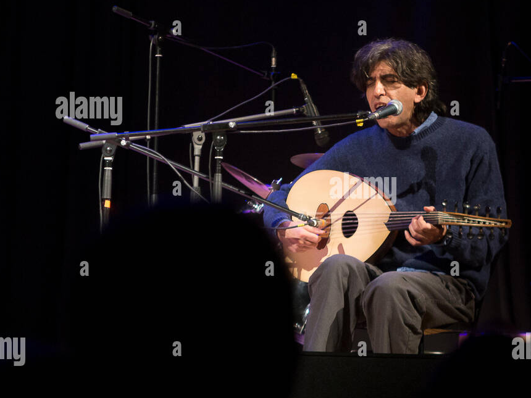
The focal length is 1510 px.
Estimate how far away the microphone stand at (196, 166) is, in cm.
589.1
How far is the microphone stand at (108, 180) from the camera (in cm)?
504.3
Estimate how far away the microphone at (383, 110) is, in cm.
450.4
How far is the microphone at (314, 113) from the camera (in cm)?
606.2
